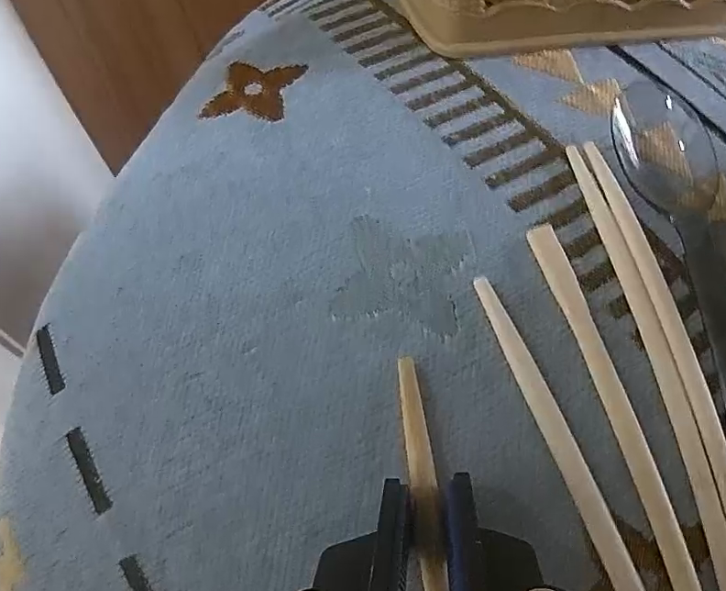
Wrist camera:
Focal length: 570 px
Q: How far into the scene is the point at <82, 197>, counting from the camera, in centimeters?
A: 53.9cm.
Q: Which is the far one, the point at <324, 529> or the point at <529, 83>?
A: The point at <529, 83>.
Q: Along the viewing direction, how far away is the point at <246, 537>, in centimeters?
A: 12.3cm.
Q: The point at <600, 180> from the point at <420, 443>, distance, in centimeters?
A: 9.8cm.
